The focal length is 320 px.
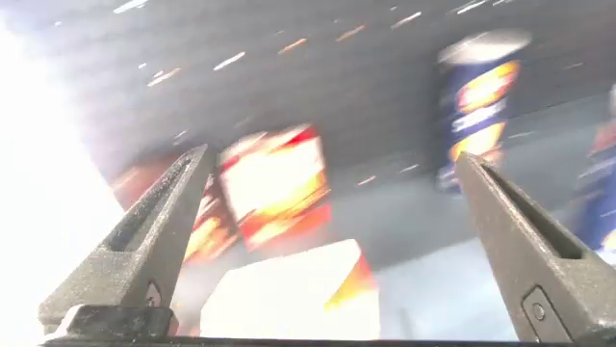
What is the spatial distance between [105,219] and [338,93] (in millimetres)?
163

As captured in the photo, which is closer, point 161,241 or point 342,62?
point 161,241

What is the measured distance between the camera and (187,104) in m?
0.175

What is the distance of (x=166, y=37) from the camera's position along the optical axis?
157 mm

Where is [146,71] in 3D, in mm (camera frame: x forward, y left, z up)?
(161, 82, 54)

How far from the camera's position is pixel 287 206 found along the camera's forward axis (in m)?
0.331

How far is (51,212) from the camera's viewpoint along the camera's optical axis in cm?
17.4

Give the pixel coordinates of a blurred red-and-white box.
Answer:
(274, 183)

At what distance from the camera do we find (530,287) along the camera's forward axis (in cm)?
7.8

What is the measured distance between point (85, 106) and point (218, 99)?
0.068 m

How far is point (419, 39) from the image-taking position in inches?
8.77

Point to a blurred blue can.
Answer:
[477,106]

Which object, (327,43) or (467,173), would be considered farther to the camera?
(327,43)

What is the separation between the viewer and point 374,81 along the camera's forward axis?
0.216 metres

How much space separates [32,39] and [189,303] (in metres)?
0.176

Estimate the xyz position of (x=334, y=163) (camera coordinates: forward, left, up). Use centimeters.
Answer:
(25.8, -2.2, 1.1)

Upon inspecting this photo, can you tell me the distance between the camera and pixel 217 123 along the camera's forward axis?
0.627 feet

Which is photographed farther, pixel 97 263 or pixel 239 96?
pixel 239 96
